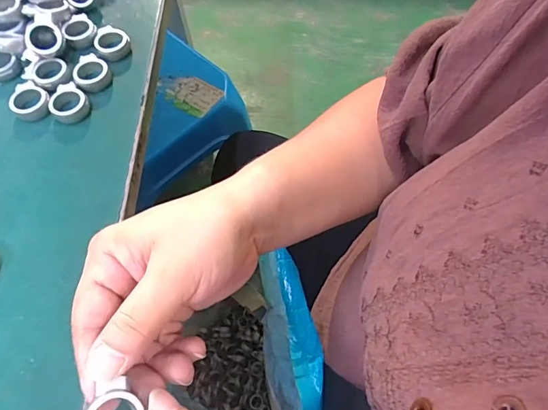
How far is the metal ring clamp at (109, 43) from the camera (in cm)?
33.2
